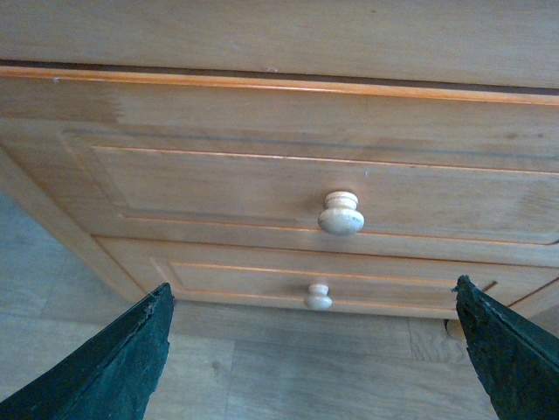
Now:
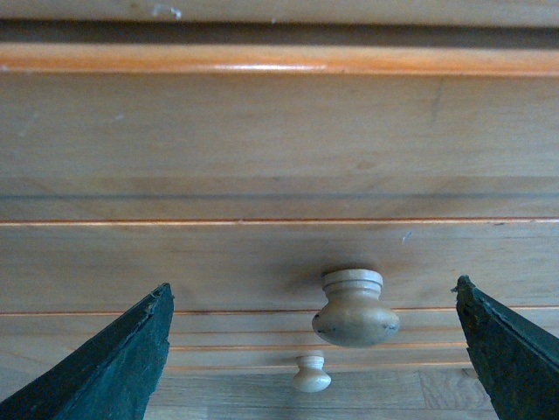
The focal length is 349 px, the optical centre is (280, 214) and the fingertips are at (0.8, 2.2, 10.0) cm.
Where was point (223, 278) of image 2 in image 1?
[272, 195]
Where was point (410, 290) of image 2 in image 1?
[377, 213]
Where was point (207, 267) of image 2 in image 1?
[264, 186]
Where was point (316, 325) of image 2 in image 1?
[318, 221]
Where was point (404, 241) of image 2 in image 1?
[367, 174]
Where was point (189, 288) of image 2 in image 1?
[251, 201]
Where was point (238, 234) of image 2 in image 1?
[284, 164]
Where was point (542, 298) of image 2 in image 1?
[462, 230]
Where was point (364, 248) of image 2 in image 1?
[346, 178]
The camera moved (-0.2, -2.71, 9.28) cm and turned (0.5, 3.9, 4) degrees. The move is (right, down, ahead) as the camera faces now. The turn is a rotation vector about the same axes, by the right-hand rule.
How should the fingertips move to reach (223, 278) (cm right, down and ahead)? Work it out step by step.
Match in image 1: (272, 195)
Lens distortion: small
Corrected for the turn = (272, 195) rotated by (-0.5, -3.9, -4) degrees = (247, 199)
Disparity in y = 199 - 278 = -79 px
Pixels from centre = 199 - 214 = -15 px
Depth = (focal length * move down - pixels from centre * move ahead) / disparity = (349 * (-2.71) - (-15) * 9.28) / (-79) = (-945.79 - (-139.2)) / (-79) = -806.59 / (-79) = 10.2 cm
Right of the camera = (x - centre x) * depth / focal length = (223 - 280) * 10.2 / 349 = -1.7 cm
Down from the camera = (y - centre y) * depth / focal length = (278 - 214) * 10.2 / 349 = 1.9 cm
Offset = (right, down, depth) - fingertips = (-1.7, 1.9, 10.2) - (0.8, 2.2, 10.0) = (-2.5, -0.3, 0.2) cm
Between the fingers? maybe
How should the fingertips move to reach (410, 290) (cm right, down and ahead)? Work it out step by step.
Match in image 1: (377, 213)
Lens distortion: small
Corrected for the turn = (377, 213) rotated by (-0.5, -3.9, -4) degrees = (352, 210)
Disparity in y = 210 - 290 = -80 px
Pixels from centre = 210 - 214 = -4 px
Depth = (focal length * move down - pixels from centre * move ahead) / disparity = (349 * (-2.71) - (-4) * 9.28) / (-80) = (-945.79 - (-37.12)) / (-80) = -908.67 / (-80) = 11.4 cm
Right of the camera = (x - centre x) * depth / focal length = (410 - 280) * 11.4 / 349 = 4.2 cm
Down from the camera = (y - centre y) * depth / focal length = (290 - 214) * 11.4 / 349 = 2.5 cm
Offset = (right, down, depth) - fingertips = (4.2, 2.5, 11.4) - (0.8, 2.2, 10.0) = (3.4, 0.3, 1.4) cm
Between the fingers? maybe
